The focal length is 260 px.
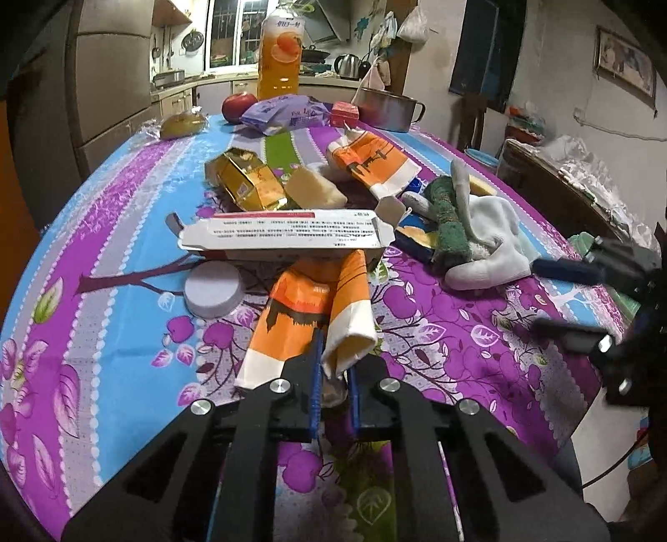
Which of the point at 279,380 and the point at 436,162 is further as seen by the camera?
the point at 436,162

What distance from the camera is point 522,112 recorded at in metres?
1.29

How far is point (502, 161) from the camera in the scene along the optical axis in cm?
103.0

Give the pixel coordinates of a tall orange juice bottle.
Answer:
(280, 54)

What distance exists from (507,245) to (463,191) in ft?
0.19

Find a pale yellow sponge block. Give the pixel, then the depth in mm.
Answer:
(317, 191), 192 mm

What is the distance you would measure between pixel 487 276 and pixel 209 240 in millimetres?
186

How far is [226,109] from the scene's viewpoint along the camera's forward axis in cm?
39.5

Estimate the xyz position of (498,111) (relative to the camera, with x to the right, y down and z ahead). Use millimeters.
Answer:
(1318, -1323, 1433)

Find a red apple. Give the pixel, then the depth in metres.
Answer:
(238, 106), 0.392 metres

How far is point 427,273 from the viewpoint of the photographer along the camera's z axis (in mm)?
187

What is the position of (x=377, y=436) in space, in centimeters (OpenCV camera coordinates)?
(1.2, 4.8, 6.4)

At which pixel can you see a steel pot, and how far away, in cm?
(386, 109), 46.8 cm

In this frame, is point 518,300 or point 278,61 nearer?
point 518,300

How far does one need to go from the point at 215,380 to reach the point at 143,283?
96 millimetres

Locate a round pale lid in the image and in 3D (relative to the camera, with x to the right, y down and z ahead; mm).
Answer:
(213, 288), at (-73, 8, 140)

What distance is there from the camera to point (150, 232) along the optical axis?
18.1cm

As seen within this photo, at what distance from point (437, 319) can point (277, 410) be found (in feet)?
0.40

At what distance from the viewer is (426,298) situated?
6.64 inches

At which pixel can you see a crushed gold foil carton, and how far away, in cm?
(246, 184), 19.1 cm

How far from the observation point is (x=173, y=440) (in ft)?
0.16

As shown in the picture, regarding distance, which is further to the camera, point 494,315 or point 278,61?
point 278,61

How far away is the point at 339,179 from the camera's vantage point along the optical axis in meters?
0.26
